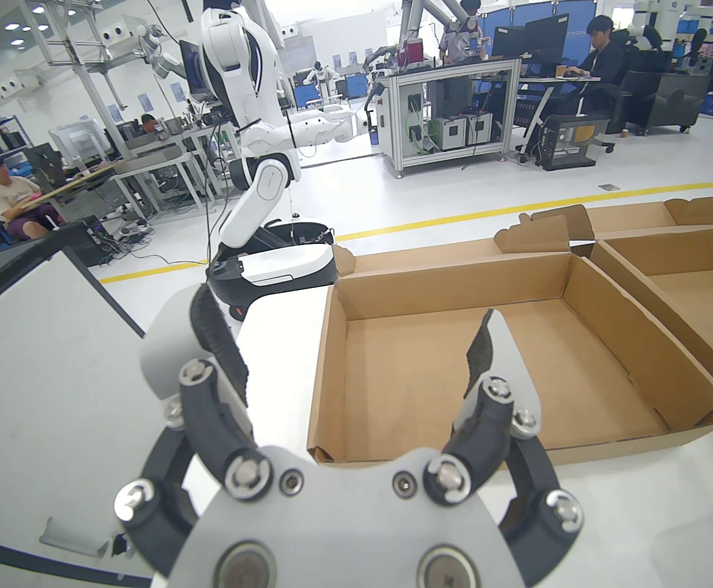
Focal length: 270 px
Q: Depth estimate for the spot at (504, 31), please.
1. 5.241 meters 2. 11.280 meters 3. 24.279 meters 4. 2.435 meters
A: 4. 2.435 meters
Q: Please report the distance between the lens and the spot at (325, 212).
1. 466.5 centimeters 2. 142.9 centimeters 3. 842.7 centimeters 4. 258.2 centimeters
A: 4. 258.2 centimeters
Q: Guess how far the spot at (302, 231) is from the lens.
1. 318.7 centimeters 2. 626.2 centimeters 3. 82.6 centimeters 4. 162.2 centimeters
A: 4. 162.2 centimeters
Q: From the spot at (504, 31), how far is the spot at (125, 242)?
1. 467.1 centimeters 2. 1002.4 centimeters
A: 1. 467.1 centimeters
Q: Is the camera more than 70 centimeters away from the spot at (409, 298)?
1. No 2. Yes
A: 1. No
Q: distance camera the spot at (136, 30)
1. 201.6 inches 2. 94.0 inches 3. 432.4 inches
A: 2. 94.0 inches
